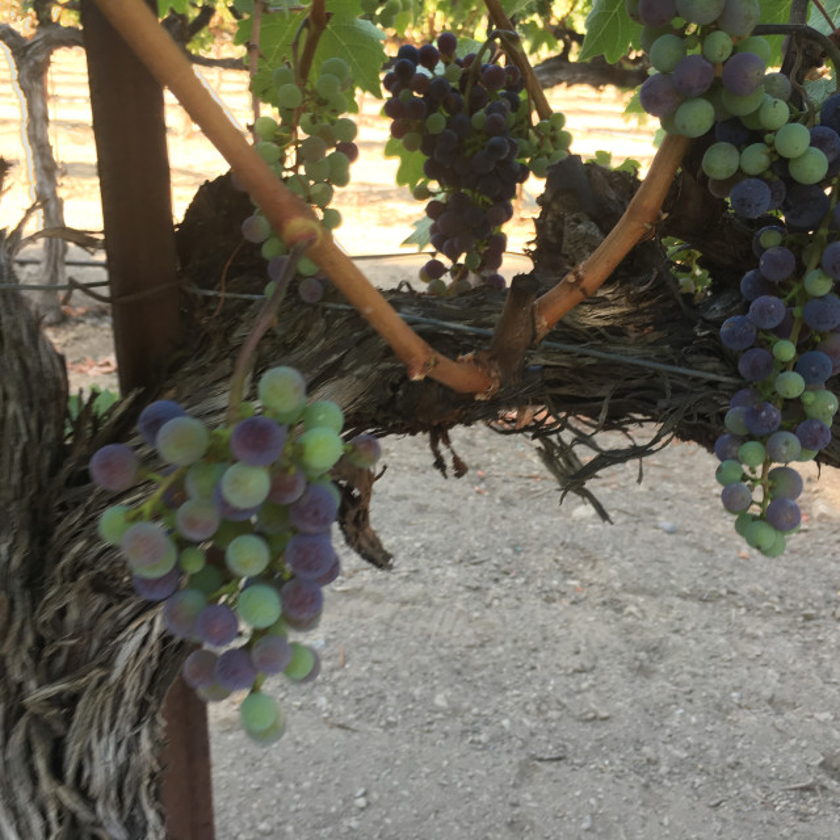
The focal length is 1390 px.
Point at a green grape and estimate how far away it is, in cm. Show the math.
Location: (282, 393)
Edge pixels: (271, 368), (295, 419)
Size in the image = √((295 - 271)² + (419 - 368)²) = 56 px
True size ≈ 1.5 cm
Depth = focal length × true size / size in the image = 1390 × 1.5 / 56 = 37.2 cm
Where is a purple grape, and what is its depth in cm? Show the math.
Location: (301, 601)
Edge pixels: (301, 580), (301, 628)
Size in the image = 628 - 580 = 48 px
True size ≈ 1.3 cm
Depth = focal length × true size / size in the image = 1390 × 1.3 / 48 = 37.6 cm
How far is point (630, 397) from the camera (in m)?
0.572
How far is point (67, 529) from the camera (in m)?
0.497
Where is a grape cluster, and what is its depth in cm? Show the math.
Location: (236, 536)
Edge pixels: (247, 733), (268, 370)
Size in the image = √((268 - 247)² + (733 - 370)²) = 364 px
True size ≈ 9.9 cm
Depth = focal length × true size / size in the image = 1390 × 9.9 / 364 = 37.8 cm
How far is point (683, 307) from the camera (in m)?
0.579
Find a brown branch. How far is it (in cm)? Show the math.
Location: (613, 239)
Edge pixels: (537, 339), (689, 142)
Size in the image = √((689 - 537)² + (339 - 142)²) = 249 px
True size ≈ 8.8 cm
Depth = focal length × true size / size in the image = 1390 × 8.8 / 249 = 49.1 cm
